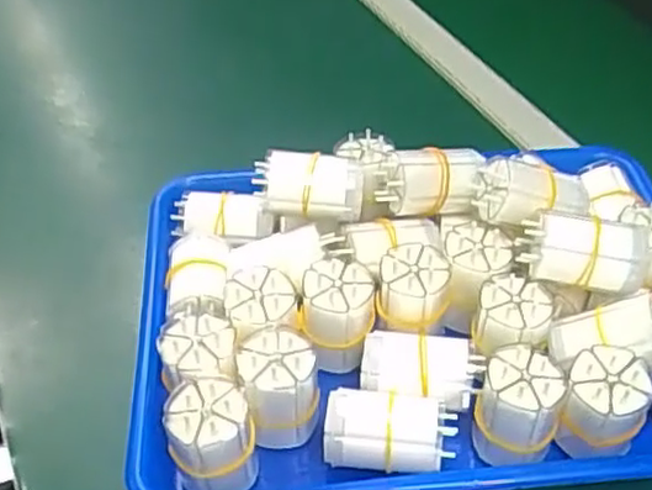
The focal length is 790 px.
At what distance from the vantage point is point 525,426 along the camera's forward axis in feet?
1.232

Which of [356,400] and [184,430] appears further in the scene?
[356,400]

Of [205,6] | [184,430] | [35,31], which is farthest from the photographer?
[35,31]

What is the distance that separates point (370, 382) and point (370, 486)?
0.056 meters

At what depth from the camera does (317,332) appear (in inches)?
16.75

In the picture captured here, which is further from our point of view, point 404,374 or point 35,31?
point 35,31

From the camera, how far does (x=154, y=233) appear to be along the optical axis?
51.3cm

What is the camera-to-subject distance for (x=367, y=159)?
1.621 ft

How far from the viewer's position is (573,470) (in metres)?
0.376

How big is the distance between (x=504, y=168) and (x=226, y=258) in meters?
0.169

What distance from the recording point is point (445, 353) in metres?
0.416

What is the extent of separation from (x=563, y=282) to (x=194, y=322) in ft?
0.651

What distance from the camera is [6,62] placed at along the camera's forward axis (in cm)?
114.2

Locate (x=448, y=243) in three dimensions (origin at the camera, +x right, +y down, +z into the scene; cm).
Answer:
(7.0, -0.1, 45.2)

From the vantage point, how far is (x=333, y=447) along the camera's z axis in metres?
0.390

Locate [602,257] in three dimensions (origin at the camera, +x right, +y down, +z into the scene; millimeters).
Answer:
(144, 6, 409)

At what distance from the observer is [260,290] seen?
1.370ft

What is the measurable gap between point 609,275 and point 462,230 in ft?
0.273

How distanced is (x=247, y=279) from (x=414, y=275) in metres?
0.091

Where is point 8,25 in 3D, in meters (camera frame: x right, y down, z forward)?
(-0.435, -0.300, 1.092)

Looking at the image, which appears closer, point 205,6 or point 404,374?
point 404,374

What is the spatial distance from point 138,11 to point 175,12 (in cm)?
7.5

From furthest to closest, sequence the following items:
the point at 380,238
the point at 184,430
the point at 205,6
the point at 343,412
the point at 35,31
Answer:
the point at 35,31 → the point at 205,6 → the point at 380,238 → the point at 343,412 → the point at 184,430
